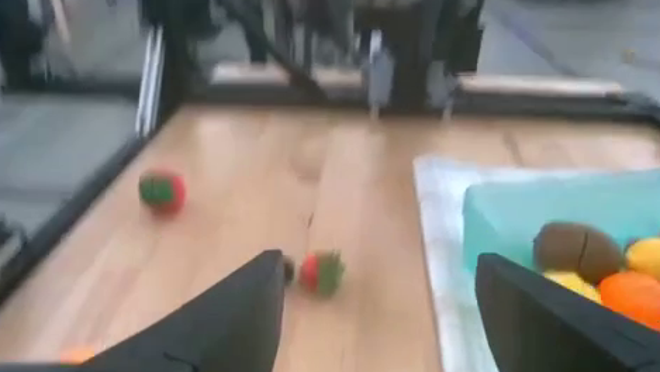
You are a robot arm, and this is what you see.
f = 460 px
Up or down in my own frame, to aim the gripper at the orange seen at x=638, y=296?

down

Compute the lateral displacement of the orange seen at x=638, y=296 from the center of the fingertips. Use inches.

right by 8.0 inches

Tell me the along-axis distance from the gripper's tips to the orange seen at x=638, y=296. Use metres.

about 0.182 metres

